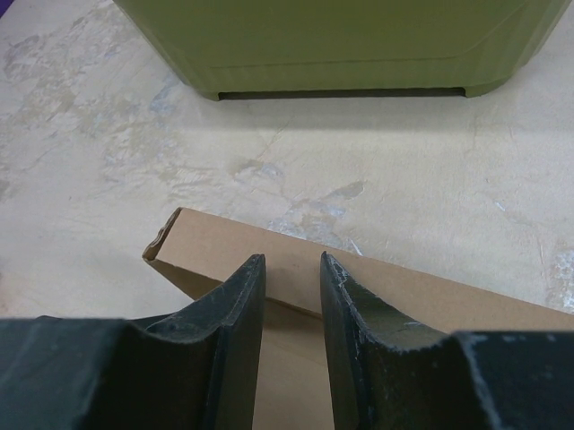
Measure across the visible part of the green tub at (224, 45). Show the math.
Physical span ~ 30.2 cm
Edge pixels: (157, 49), (538, 49)
Span in pixels = 538 - 157 = 381 px
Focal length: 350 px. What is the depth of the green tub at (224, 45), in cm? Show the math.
Depth = focal length * physical span / span in pixels = 350 * 30.2 / 381 = 27.7 cm
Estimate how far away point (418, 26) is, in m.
0.233
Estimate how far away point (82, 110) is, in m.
0.407
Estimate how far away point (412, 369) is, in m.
0.044
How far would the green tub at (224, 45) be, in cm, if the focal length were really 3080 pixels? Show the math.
Depth = focal length * physical span / span in pixels = 3080 * 30.2 / 381 = 244.1 cm
